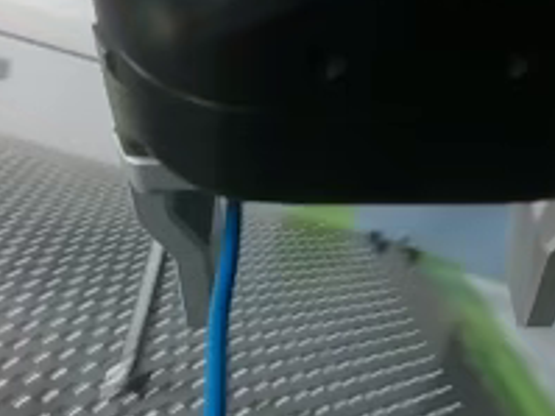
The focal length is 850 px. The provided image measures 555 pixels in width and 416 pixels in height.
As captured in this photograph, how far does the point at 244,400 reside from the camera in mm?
380

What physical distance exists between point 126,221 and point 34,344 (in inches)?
8.91

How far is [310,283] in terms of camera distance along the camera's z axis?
1.907 feet

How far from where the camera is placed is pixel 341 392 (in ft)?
1.377

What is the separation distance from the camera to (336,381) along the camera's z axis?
43.0cm

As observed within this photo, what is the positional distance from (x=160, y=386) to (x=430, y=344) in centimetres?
21.6

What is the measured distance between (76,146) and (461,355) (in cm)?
78.1

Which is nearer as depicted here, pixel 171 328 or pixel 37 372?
pixel 37 372

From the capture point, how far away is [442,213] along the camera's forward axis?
3.292ft

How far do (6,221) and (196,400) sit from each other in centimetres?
21.4

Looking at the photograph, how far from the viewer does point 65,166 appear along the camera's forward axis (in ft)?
2.291

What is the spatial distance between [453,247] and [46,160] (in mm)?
479

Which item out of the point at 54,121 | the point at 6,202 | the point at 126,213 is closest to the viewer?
the point at 6,202

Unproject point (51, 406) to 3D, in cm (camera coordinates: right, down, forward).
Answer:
(-8.8, 7.8, 33.0)

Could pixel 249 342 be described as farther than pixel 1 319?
Yes

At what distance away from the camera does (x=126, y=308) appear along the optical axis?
445 millimetres

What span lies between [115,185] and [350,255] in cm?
19.5

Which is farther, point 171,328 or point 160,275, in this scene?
point 171,328

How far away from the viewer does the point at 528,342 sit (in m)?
0.597

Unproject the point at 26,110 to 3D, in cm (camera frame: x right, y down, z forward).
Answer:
(-33.7, -13.0, 116.7)

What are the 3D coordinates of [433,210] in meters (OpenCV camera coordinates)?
(0.186, 0.003, 1.008)

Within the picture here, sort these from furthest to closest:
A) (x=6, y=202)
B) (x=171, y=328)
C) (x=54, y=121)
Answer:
(x=54, y=121), (x=6, y=202), (x=171, y=328)

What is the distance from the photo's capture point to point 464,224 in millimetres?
992
